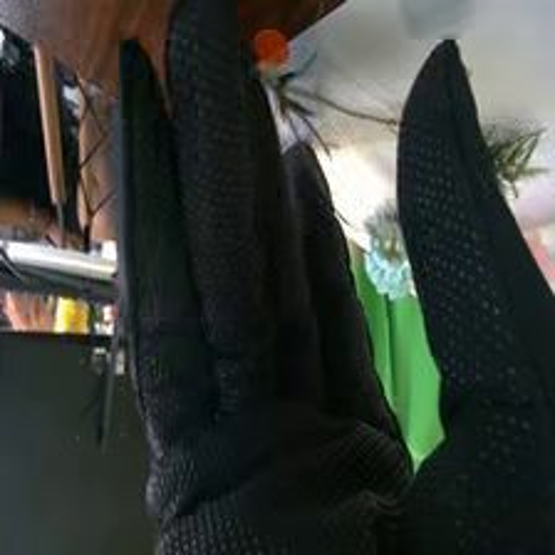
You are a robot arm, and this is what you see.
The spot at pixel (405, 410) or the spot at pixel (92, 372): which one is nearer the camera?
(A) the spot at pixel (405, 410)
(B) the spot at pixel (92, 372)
B
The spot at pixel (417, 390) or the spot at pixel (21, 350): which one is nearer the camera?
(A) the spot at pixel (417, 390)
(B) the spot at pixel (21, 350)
B
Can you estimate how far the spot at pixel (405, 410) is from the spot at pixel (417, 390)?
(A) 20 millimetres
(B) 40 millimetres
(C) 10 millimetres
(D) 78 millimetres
D
